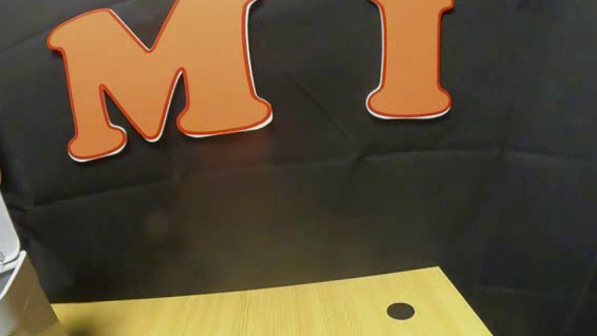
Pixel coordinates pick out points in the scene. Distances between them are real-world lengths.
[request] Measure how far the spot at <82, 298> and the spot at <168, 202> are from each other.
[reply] 372 millimeters
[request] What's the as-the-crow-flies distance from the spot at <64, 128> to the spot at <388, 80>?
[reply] 569 millimeters
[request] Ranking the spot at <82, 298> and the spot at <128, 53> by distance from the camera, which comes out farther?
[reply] the spot at <82, 298>
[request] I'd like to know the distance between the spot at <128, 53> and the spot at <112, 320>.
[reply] 650 millimeters
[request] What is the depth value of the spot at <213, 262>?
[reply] 663 millimeters
